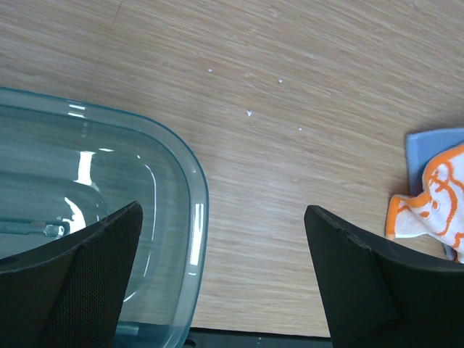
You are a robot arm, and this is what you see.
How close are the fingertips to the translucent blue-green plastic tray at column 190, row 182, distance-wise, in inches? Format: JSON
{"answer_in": 4.1}
